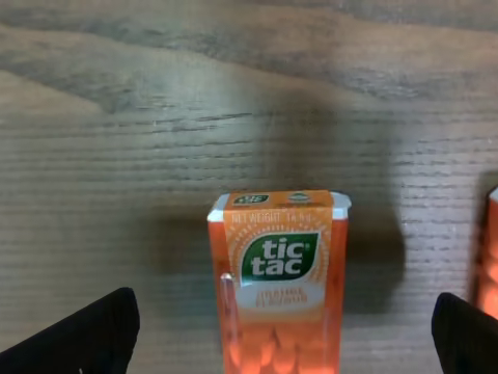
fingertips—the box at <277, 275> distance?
Approximately 0.012 metres.
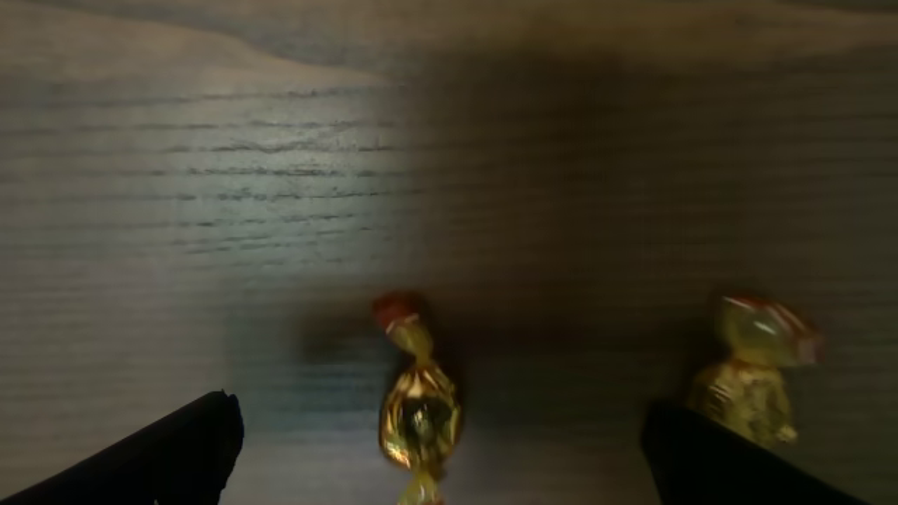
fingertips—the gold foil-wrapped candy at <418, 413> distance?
Approximately 0.013 metres.
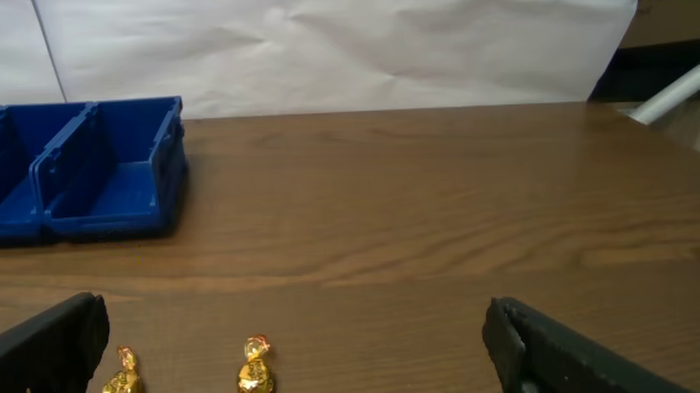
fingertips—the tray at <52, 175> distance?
Approximately 0.336 metres.
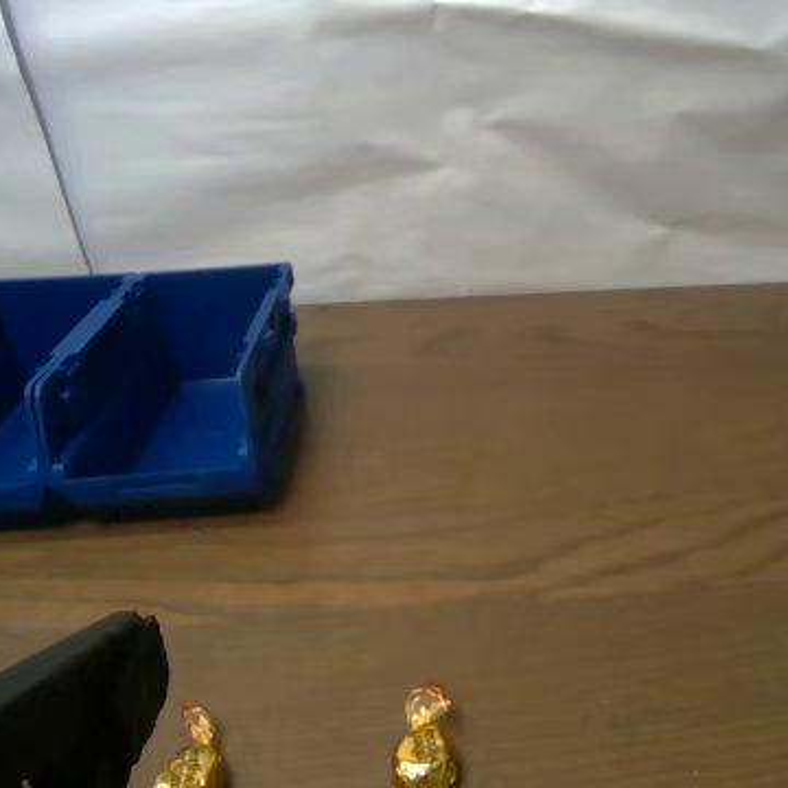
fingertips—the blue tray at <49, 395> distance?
Approximately 0.327 metres.
